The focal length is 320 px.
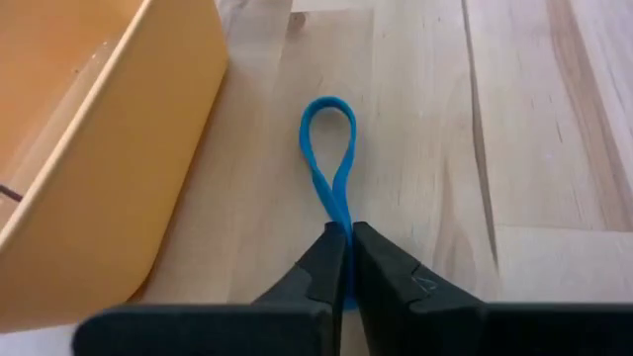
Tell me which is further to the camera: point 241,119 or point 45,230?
point 241,119

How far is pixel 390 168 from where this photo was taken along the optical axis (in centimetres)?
11.6

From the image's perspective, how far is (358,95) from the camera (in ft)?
0.433

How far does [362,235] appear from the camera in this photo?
9.4 cm

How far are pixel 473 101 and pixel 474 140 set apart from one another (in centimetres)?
1.8

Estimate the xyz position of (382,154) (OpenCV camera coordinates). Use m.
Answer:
(0.023, -0.010, 0.119)

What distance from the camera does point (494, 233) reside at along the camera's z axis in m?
0.101

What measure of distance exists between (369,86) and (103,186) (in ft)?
0.331

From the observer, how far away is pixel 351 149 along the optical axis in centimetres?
12.2

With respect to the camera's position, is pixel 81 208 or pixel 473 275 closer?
pixel 81 208

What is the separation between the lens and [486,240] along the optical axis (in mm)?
101

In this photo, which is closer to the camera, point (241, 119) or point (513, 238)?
point (513, 238)

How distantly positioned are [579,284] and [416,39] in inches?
4.30

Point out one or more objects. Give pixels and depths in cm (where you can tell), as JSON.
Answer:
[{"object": "blue rubber band", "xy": [328, 148]}, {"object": "yellow basket", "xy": [89, 169], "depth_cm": 7.1}]

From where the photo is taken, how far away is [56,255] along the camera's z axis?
0.225 feet

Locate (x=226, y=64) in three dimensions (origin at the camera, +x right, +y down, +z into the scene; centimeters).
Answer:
(-4.0, -5.1, 13.9)

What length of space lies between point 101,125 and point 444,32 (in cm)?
13.5

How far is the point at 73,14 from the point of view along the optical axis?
15.3cm
